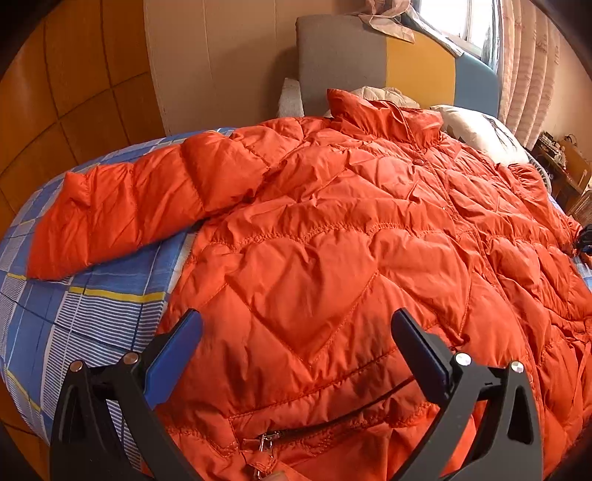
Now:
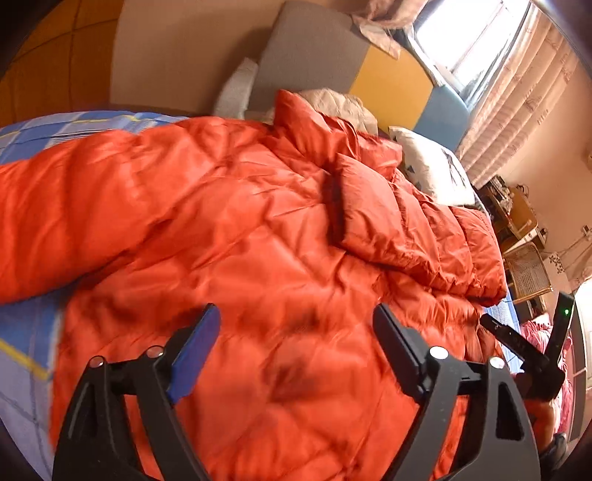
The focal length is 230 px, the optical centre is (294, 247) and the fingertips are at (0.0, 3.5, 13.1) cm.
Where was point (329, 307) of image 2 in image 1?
[410, 209]
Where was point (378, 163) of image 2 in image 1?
[423, 126]
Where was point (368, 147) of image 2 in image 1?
[412, 116]
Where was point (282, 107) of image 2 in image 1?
[334, 100]
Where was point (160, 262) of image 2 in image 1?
[276, 198]
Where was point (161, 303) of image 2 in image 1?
[282, 216]
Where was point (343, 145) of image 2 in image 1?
[391, 118]
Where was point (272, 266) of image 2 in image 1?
[361, 188]
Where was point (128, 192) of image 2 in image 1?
[244, 155]
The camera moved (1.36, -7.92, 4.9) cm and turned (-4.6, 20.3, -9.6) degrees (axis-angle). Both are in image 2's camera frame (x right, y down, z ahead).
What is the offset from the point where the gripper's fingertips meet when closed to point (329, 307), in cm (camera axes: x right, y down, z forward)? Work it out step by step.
Match in image 1: (410, 209)
Lens distortion: noticeable, but triangulation still works here
Corrected for the turn = (410, 209) rotated by (4.6, -20.3, 9.6) degrees = (327, 206)
Shift in y = 206 - 307 = -101 px
Pixels from centre = 206 - 247 = -41 px
Depth = (focal length * move down - pixels from centre * move ahead) / shift = (230 * (-7.92) - (-41) * 4.9) / (-101) = (-1821.6 - (-200.9)) / (-101) = -1620.7 / (-101) = 16.0 cm
Right of the camera = (x - centre x) * depth / focal length = (329 - 294) * 16.0 / 230 = 2.4 cm
Down from the camera = (y - centre y) * depth / focal length = (307 - 247) * 16.0 / 230 = 4.2 cm
Offset = (right, down, depth) - fingertips = (2.4, 4.2, 16.0) - (0.0, 3.5, 13.1) = (2.4, 0.7, 2.9) cm
Would the fingertips close on that exact spot? no
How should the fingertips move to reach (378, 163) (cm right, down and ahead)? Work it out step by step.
Match in image 1: (423, 126)
Lens distortion: too large to triangulate
Depth: about 29.7 cm
Right of the camera: about 11.9 cm
Down from the camera: about -12.0 cm
Offset = (right, down, depth) - fingertips = (11.9, -12.0, 29.7) - (0.0, 3.5, 13.1) = (11.9, -15.5, 16.6) cm
Would the fingertips close on that exact spot? no
